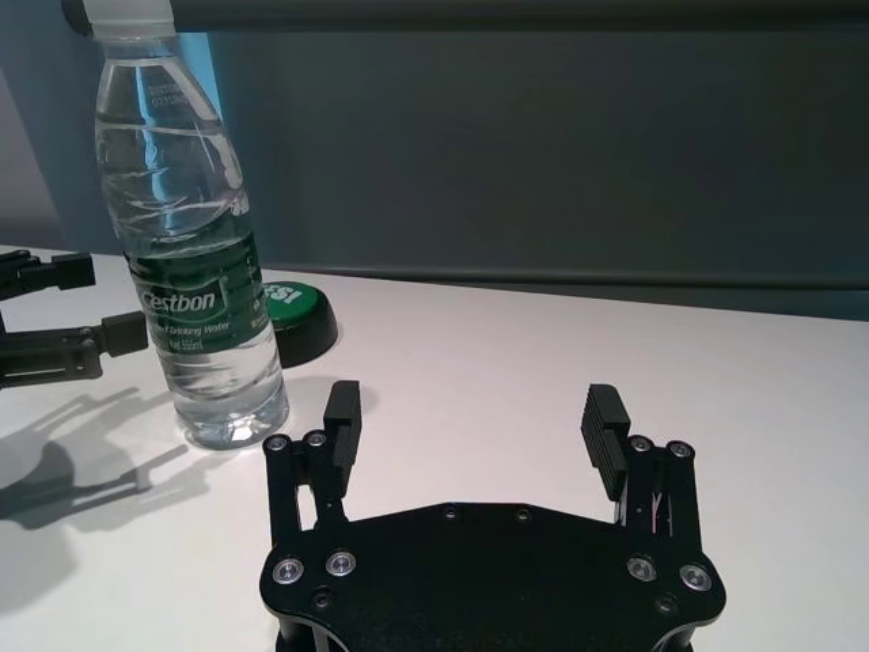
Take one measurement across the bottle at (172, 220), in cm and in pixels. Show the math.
True size ≈ 6.5 cm
Opposite edges: (119, 238), (246, 195)
Size in pixels = √((246 - 119)² + (238 - 195)²) = 134 px
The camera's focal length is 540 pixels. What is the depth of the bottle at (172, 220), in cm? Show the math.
Depth = focal length · true size / size in pixels = 540 · 6.5 / 134 = 26.2 cm
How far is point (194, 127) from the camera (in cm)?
25.0
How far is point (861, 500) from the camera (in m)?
0.30
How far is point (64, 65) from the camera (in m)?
0.56
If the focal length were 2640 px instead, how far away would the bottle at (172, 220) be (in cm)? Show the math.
Depth = focal length · true size / size in pixels = 2640 · 6.5 / 134 = 128.1 cm
